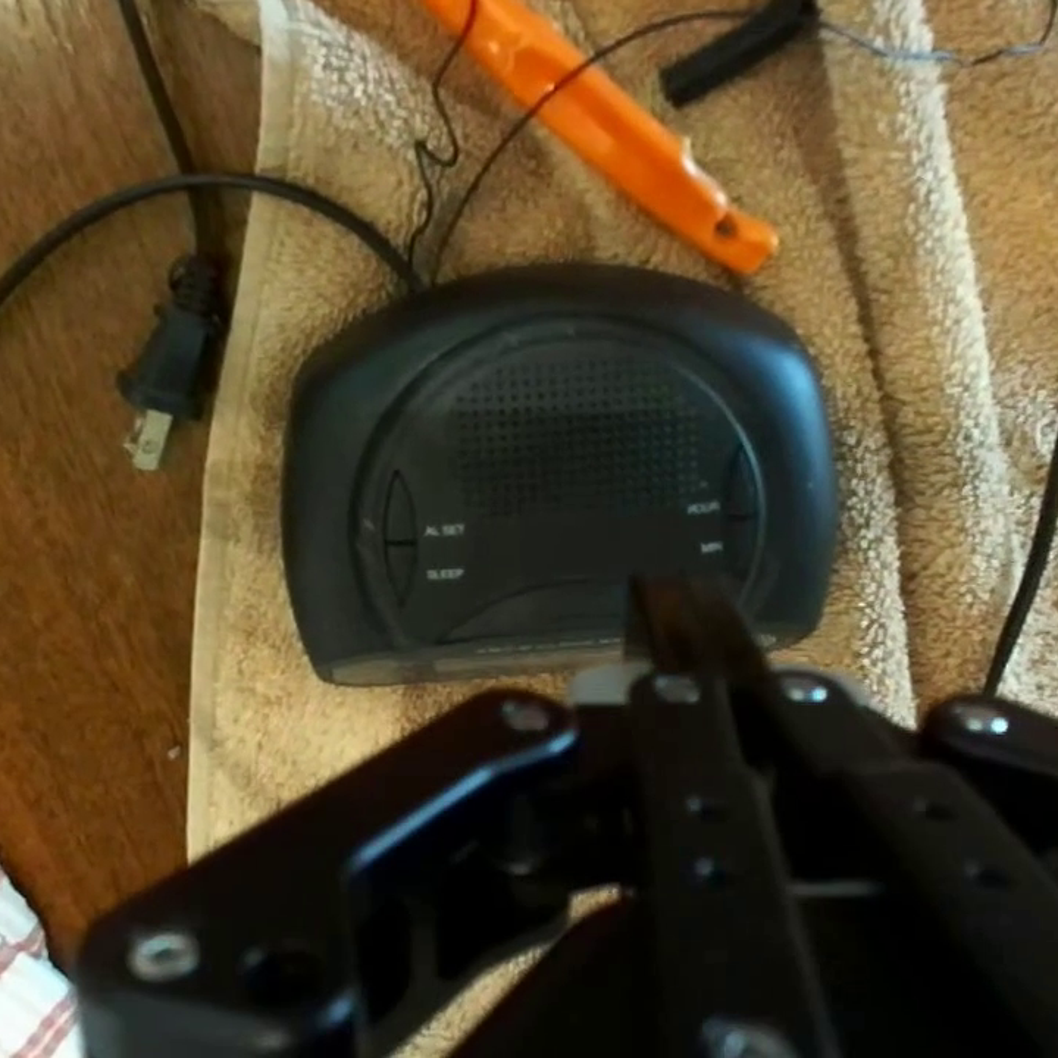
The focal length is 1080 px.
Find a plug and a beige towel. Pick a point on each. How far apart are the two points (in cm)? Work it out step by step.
Plug: pixel (163, 376), depth ≈ 26.4 cm
Beige towel: pixel (927, 171), depth ≈ 25.6 cm
Gap across the image ≈ 19.0 cm
Depth gap = 26.4 - 25.6 = 0.8 cm
Total distance = √(gap across the image² + depth gap²) = √(19.0² + 0.8²) = 19.0 cm
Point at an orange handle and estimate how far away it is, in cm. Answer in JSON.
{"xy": [516, 46], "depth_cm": 24.2}
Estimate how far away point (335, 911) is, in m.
0.092
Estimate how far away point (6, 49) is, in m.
0.257
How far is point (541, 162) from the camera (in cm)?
26.8
